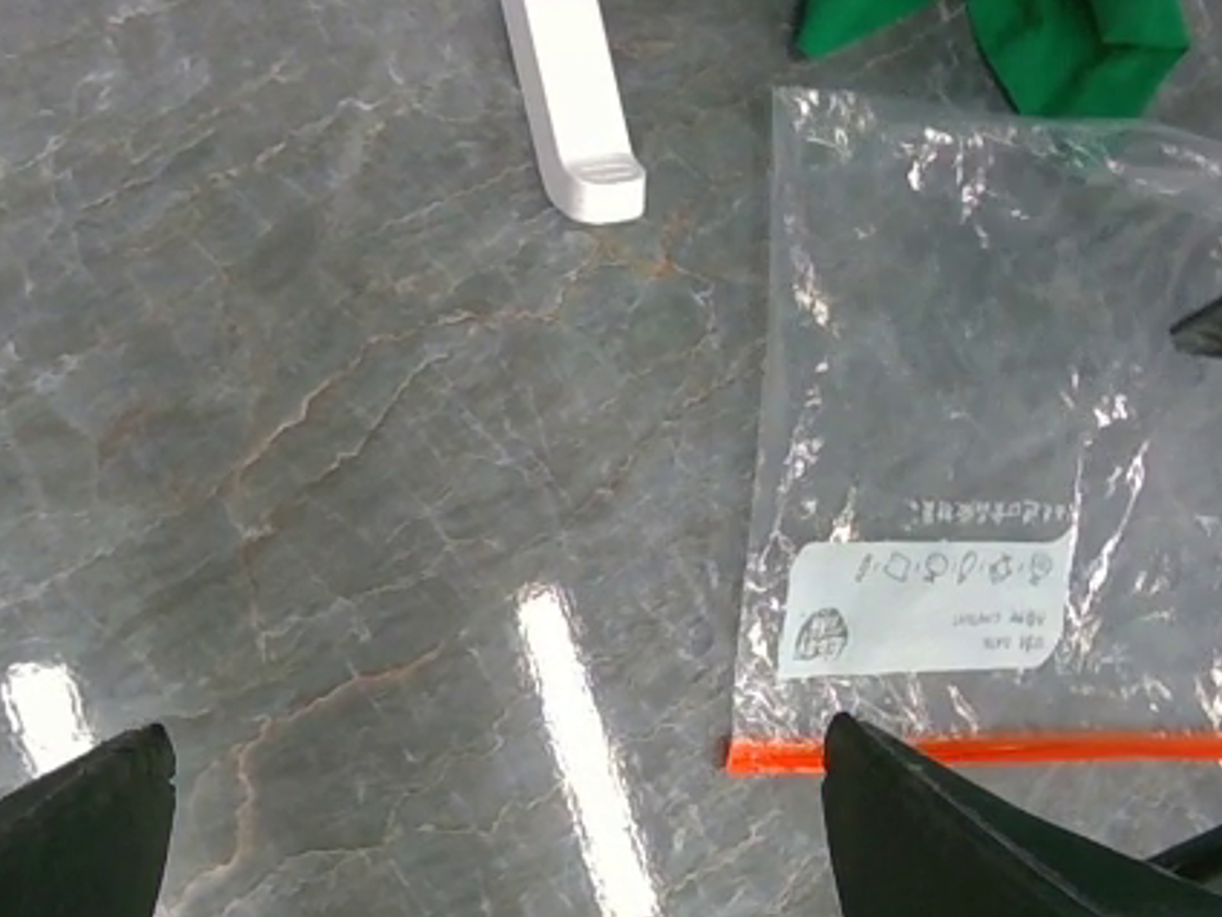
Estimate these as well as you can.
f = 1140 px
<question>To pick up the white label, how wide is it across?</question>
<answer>The white label is approximately 5.2cm in width.</answer>
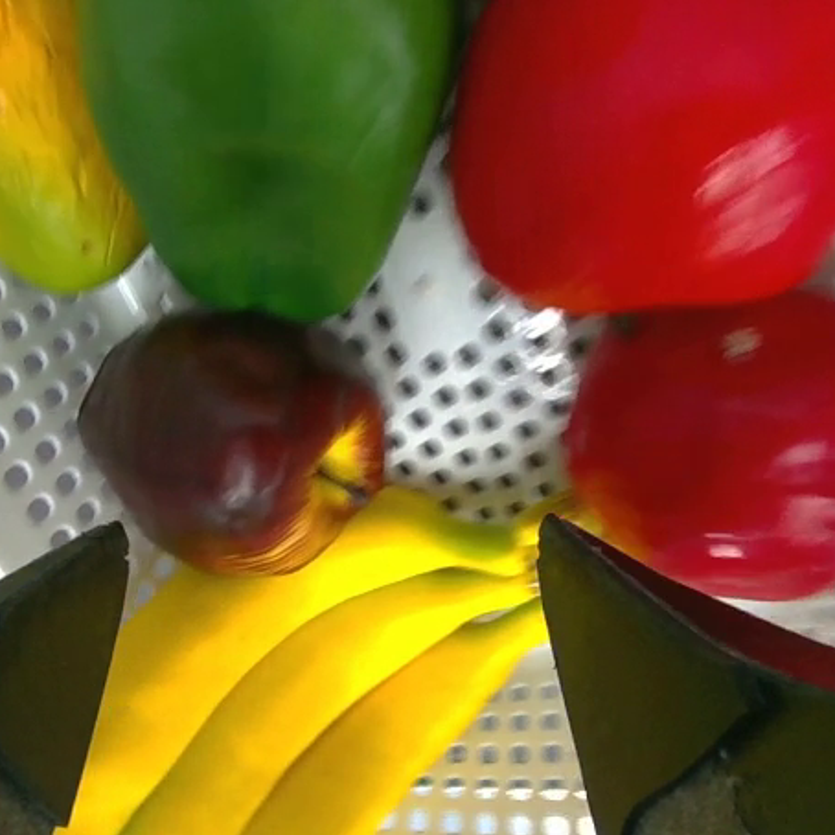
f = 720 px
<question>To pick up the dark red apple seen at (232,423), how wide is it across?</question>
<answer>The dark red apple seen at (232,423) is approximately 7.3cm in width.</answer>
